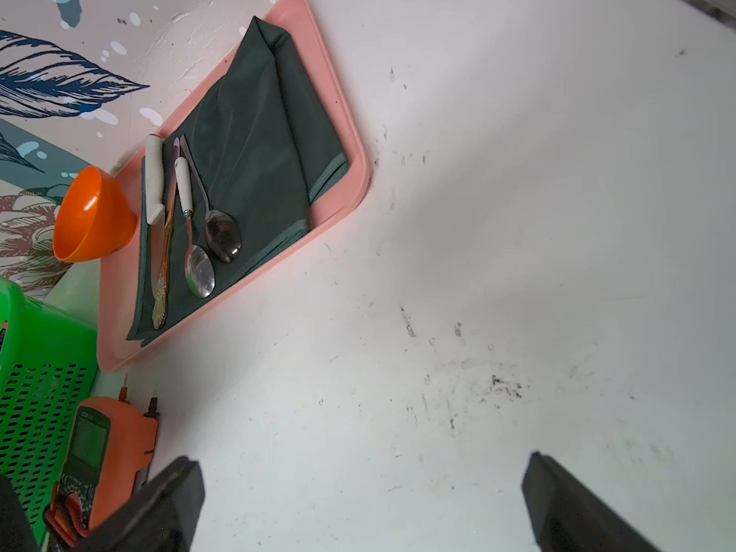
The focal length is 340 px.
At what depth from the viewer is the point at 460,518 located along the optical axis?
18.3cm

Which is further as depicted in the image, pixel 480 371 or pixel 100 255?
pixel 100 255

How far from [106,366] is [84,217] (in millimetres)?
186

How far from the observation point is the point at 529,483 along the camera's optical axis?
92 mm

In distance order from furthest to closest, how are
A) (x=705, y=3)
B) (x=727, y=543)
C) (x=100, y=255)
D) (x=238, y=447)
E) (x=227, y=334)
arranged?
1. (x=100, y=255)
2. (x=227, y=334)
3. (x=238, y=447)
4. (x=705, y=3)
5. (x=727, y=543)

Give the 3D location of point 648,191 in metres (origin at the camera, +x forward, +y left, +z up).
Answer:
(0.178, -0.144, 0.041)

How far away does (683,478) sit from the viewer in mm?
147

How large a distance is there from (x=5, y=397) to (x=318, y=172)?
37.4 cm

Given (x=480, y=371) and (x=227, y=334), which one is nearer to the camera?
(x=480, y=371)

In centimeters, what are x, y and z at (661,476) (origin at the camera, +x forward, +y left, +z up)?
(15.0, -12.9, -8.3)

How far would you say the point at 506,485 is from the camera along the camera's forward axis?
0.177 m

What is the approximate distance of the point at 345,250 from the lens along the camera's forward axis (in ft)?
0.860

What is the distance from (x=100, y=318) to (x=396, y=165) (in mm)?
394

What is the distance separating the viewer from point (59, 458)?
37.3cm

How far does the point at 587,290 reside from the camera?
0.180 metres

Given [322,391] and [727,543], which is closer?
[727,543]

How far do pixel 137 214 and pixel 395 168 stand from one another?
0.366 metres

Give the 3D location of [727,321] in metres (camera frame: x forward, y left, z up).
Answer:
(0.152, -0.158, -0.019)

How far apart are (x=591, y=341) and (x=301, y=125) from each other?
10.49 inches

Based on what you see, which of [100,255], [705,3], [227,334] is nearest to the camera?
[705,3]

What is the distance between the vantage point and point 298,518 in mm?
229

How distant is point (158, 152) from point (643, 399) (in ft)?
1.668

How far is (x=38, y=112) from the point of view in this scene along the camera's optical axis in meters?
0.410
